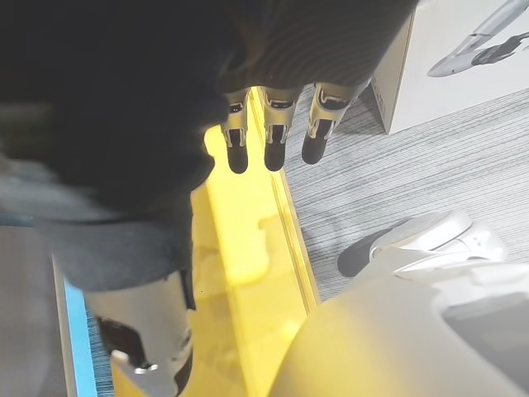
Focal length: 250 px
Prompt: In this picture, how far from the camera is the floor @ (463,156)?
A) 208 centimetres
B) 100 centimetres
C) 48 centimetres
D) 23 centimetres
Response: C) 48 centimetres

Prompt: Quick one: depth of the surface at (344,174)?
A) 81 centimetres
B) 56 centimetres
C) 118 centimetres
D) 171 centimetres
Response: B) 56 centimetres

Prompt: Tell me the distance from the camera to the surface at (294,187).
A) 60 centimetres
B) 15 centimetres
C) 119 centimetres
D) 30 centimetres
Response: A) 60 centimetres

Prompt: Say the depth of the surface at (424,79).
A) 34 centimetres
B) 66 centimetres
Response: A) 34 centimetres

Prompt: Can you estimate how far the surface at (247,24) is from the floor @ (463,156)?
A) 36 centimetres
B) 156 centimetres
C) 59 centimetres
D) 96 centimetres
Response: C) 59 centimetres

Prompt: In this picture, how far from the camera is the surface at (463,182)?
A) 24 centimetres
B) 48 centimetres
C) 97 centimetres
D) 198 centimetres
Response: B) 48 centimetres

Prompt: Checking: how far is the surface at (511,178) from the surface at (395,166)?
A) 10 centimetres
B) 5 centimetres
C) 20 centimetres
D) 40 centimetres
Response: C) 20 centimetres

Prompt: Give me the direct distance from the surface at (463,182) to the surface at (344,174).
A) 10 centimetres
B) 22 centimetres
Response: B) 22 centimetres

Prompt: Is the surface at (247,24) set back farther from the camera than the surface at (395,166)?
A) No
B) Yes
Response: A) No

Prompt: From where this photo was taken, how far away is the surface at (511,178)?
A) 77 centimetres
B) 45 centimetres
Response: B) 45 centimetres

